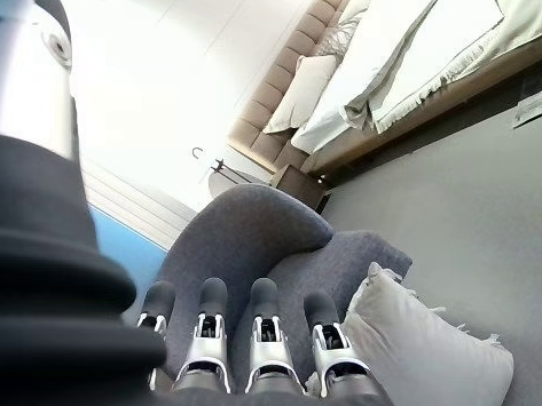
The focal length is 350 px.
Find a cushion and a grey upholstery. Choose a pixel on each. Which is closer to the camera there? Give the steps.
Cushion: pixel (314, 72), depth ≈ 275.5 cm
Grey upholstery: pixel (256, 232), depth ≈ 136.9 cm
Depths: 136.9 < 275.5
Closer to the camera: grey upholstery
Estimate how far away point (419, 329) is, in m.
0.755
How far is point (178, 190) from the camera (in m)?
2.685
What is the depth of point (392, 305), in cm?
78.3
